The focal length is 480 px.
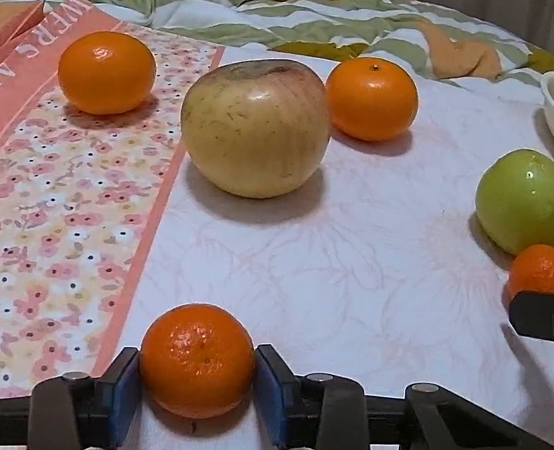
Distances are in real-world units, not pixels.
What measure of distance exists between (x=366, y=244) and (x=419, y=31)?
0.795 metres

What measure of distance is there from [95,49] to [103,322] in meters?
0.168

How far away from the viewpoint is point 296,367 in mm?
173

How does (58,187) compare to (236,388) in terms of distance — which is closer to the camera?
(236,388)

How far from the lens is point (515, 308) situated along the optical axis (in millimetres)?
180

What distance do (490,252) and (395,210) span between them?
0.056 meters

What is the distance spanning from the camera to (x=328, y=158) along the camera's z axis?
10.77 inches

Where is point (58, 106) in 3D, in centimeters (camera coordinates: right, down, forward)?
(-14.0, -7.9, 28.4)

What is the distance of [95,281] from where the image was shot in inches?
7.42

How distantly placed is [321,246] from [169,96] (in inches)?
6.10

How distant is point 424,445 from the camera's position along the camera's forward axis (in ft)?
0.266

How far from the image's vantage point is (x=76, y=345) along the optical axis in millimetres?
165

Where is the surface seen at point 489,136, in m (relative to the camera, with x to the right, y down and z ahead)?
(0.158, -0.066, 0.328)

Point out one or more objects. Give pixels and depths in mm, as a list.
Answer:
- table (361, 252): 222 mm
- small mandarin (198, 360): 132 mm

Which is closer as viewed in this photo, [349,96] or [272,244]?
[272,244]

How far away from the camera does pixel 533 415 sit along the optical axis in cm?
16.8

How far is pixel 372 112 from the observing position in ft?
0.885

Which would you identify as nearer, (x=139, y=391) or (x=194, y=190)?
(x=139, y=391)
